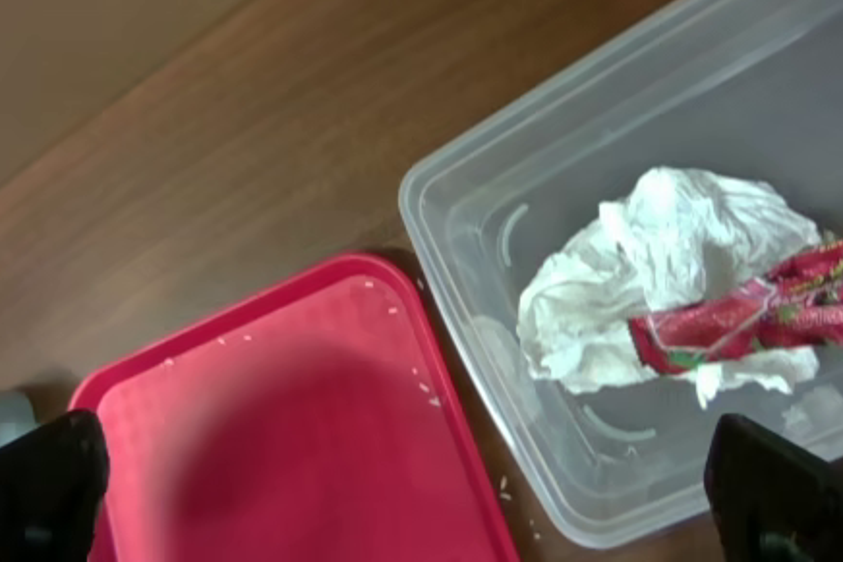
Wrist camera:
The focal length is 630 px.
Prompt: In this wrist-cam shot, is the red wrapper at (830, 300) on the left or the right side of the fingers?
Response: right

Prompt: Still short of the white tissue after the jaws advance 30 cm straight ahead?
Response: No

Prompt: Camera distance of the red wrapper?
Response: It's 29.3 cm away.

Prompt: how far to strafe and how far to raise or lower to aim at the red tray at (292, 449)
Response: The move is 7.6 cm left and 24.2 cm down.

Prompt: gripper pushed 10 cm where it points... still short of the red tray?
Response: Yes

Prompt: The white tissue is on the left or the right of the end effector?
Response: Easy: right.

